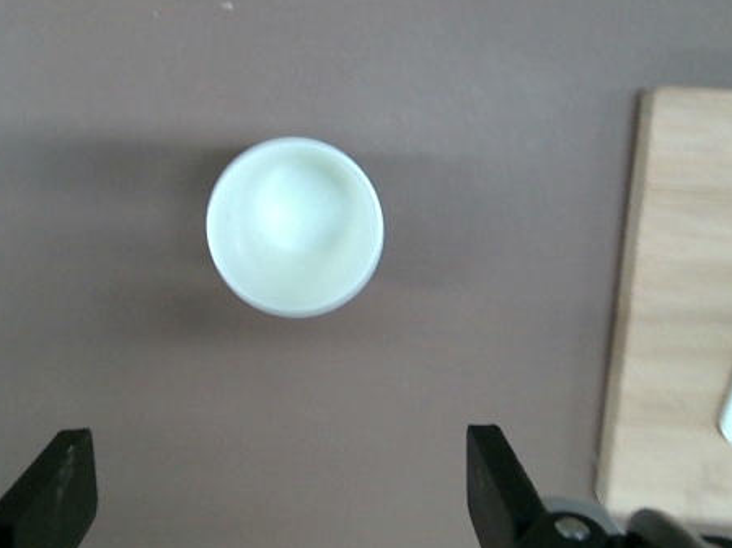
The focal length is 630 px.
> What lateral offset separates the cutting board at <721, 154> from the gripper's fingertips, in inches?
8.8 inches to the right, approximately.
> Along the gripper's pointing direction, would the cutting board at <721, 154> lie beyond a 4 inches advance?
yes
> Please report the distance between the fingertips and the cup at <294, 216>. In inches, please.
7.5 inches, roughly.
